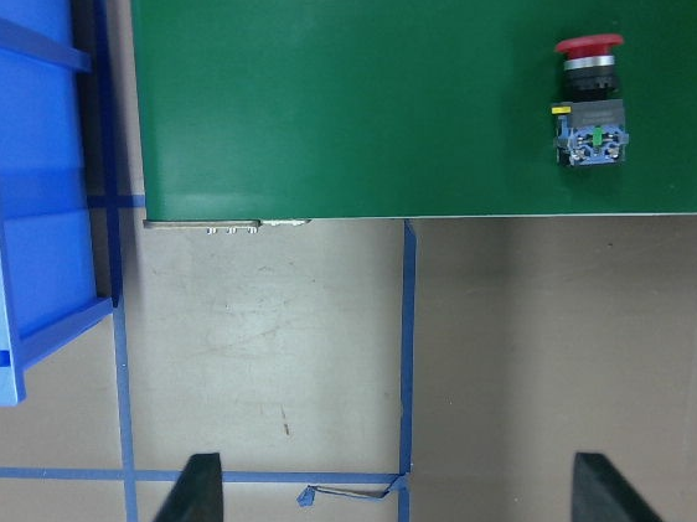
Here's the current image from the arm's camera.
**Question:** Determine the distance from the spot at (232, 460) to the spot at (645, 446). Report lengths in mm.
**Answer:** ~354 mm

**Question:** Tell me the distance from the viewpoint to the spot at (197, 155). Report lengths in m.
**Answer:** ~0.39 m

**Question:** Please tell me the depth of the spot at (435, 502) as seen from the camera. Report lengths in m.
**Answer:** ~0.50 m

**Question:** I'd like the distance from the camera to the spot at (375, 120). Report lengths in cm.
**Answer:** ~38 cm

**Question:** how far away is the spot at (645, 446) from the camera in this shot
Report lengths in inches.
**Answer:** ~19 in

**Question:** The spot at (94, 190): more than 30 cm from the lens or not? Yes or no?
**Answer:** yes

